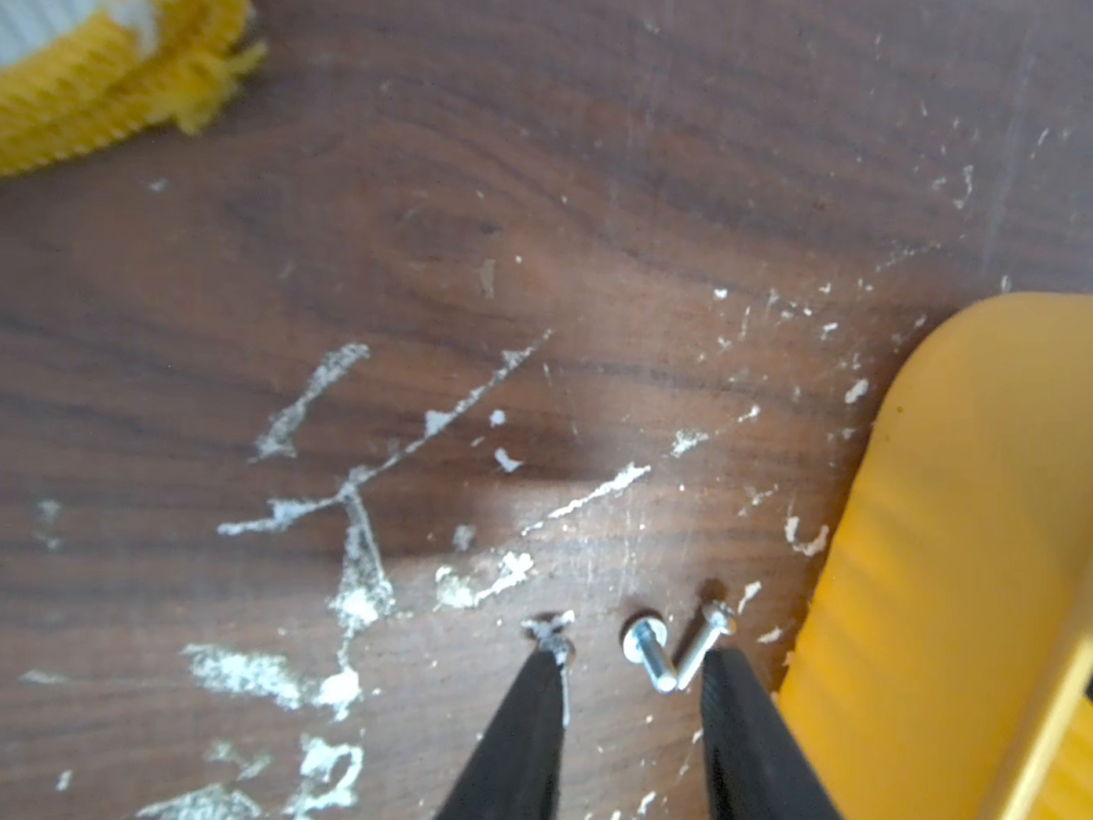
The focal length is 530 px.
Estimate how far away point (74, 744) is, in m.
0.10
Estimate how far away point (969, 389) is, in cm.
11.7
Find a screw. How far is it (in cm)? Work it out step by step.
Location: (644, 637)
Edges: (639, 615), (655, 689)
Apparent span = sqrt((655 - 639)^2 + (689 - 615)^2) = 76 px
True span: about 2.0 cm
Distance from the camera = focal length * true span / apparent span = 530 * 2.0 / 76 = 13.9 cm
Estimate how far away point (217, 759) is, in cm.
10.5
